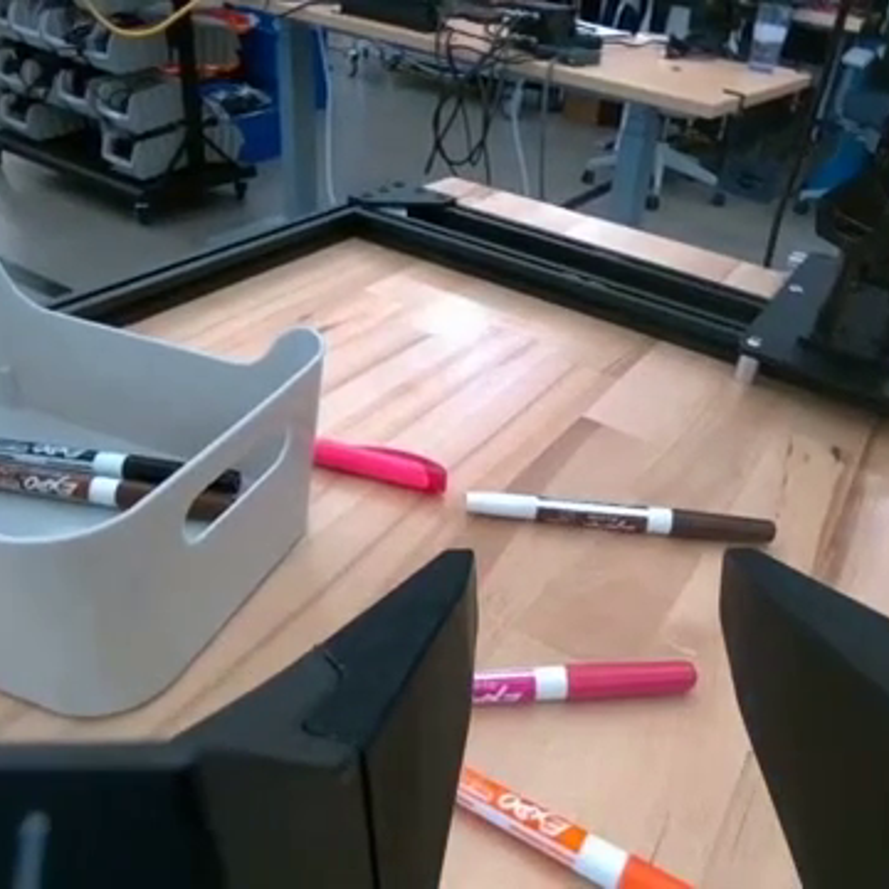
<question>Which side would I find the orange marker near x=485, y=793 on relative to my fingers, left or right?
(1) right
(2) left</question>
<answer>2</answer>
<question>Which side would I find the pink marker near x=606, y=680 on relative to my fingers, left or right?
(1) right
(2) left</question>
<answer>1</answer>
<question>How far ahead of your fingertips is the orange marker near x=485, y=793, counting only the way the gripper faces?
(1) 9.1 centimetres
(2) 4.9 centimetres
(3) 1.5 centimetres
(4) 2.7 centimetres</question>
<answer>1</answer>
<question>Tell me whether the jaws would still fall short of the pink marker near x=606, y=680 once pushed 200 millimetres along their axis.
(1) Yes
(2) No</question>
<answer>2</answer>
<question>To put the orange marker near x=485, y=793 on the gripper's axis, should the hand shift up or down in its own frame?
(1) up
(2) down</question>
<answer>2</answer>
